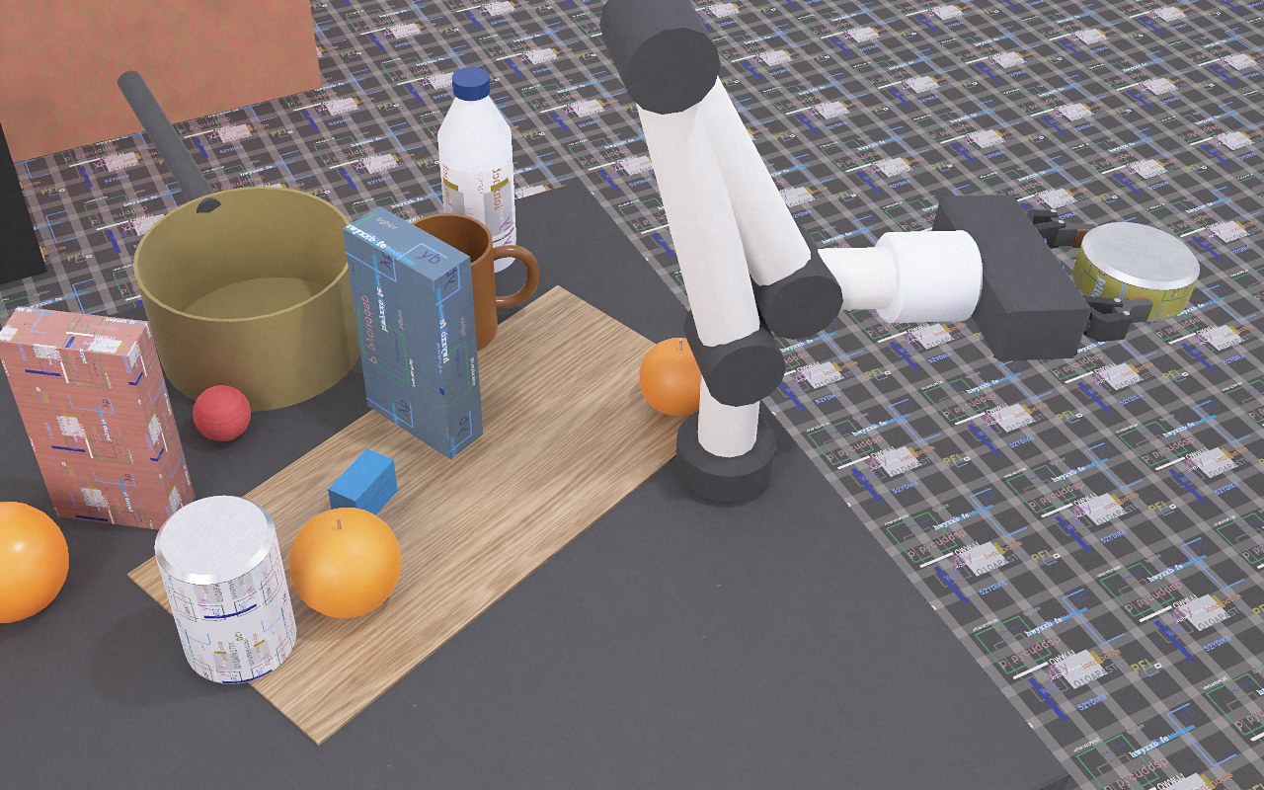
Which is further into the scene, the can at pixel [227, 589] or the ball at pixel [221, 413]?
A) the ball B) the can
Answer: A
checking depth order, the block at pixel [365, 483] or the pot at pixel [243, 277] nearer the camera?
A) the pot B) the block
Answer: B
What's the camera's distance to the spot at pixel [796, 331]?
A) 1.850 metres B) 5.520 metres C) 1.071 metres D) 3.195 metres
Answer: C
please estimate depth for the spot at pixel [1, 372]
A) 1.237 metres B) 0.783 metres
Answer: A
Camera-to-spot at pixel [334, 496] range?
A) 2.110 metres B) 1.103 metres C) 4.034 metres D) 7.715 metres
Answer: B
